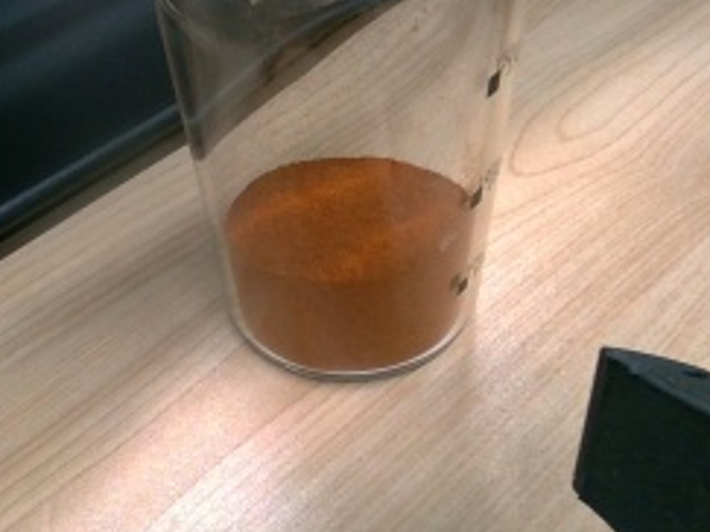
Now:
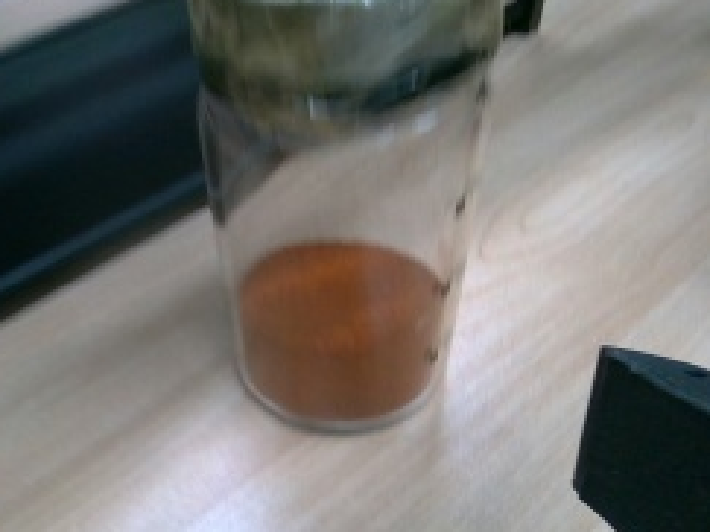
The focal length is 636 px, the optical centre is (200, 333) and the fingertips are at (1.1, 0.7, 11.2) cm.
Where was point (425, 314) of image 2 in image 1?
[450, 234]
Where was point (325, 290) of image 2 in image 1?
[329, 215]
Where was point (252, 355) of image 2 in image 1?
[246, 297]
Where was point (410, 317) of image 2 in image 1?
[432, 239]
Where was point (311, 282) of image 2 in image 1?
[311, 206]
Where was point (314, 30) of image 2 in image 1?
out of view
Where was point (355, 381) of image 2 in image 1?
[368, 320]
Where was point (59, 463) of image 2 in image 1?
[31, 432]
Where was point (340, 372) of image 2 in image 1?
[350, 311]
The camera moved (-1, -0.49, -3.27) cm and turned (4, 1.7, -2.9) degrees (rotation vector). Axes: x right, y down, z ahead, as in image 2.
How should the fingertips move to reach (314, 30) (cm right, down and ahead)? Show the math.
Match in image 1: out of view, so can't triangulate
Depth ≈ 13.8 cm
Right of the camera = (x − centre x) × depth ÷ focal length = (314 − 200) × 13.8 ÷ 636 = 2.5 cm
Down from the camera = (y − centre y) × depth ÷ focal length = (30 − 333) × 13.8 ÷ 636 = -6.6 cm
Offset = (right, down, depth) − fingertips = (2.5, -6.6, 13.8) − (1.1, 0.7, 11.2) = (1.4, -7.3, 2.6) cm
Between the fingers? no
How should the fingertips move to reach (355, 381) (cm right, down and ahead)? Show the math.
Match in image 1: (368, 320)
Lens distortion: small
Corrected for the turn = (368, 320) rotated by (-4, -1.7, 2.9) degrees = (348, 372)
Parallax in y = 372 − 381 = -9 px, too small to triangulate
Depth ≈ 20.2 cm
Right of the camera = (x − centre x) × depth ÷ focal length = (355 − 200) × 20.2 ÷ 636 = 4.9 cm
Down from the camera = (y − centre y) × depth ÷ focal length = (381 − 333) × 20.2 ÷ 636 = 1.5 cm
Offset = (right, down, depth) − fingertips = (4.9, 1.5, 20.2) − (1.1, 0.7, 11.2) = (3.8, 0.8, 9.0) cm
Between the fingers? no
